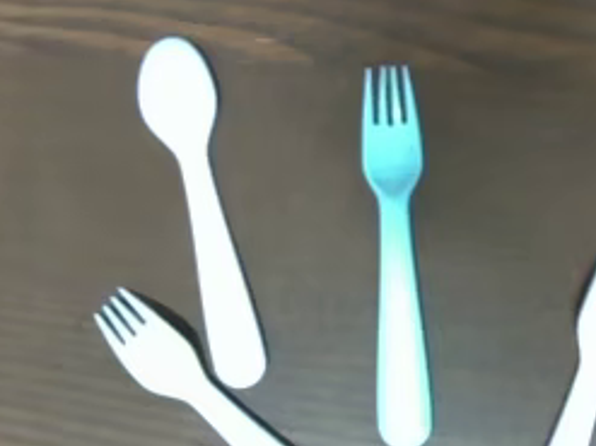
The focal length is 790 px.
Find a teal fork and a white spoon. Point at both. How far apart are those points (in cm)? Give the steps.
Teal fork: pixel (389, 116), depth ≈ 33.9 cm
White spoon: pixel (174, 85), depth ≈ 34.9 cm
Offset across the image ≈ 9.7 cm
Depth offset = 34.9 - 33.9 = 1.0 cm
Total distance = √(offset across the image² + depth offset²) = √(9.7² + 1.0²) = 9.8 cm
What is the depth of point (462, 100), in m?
0.343
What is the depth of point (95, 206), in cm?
34.9
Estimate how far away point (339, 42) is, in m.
0.350
